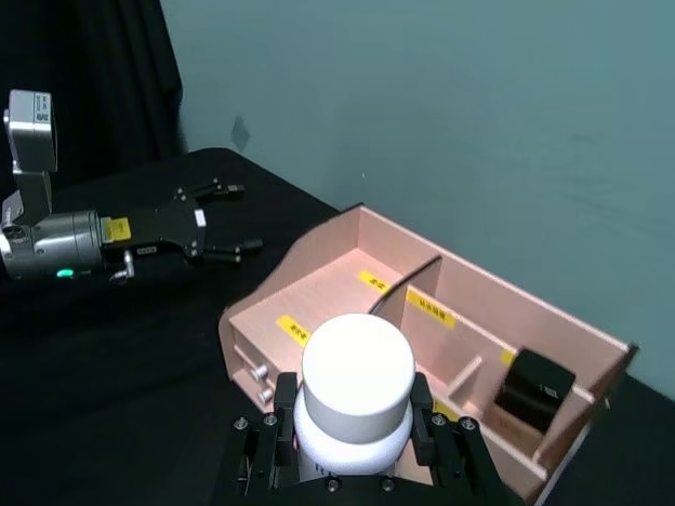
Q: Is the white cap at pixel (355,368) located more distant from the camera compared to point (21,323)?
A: No
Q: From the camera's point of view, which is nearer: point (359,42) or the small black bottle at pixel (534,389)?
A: The small black bottle at pixel (534,389)
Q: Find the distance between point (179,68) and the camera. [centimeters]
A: About 92.5cm
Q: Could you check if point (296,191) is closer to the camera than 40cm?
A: No
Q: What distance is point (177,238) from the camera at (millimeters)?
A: About 409mm
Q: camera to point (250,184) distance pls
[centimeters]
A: About 78.0cm
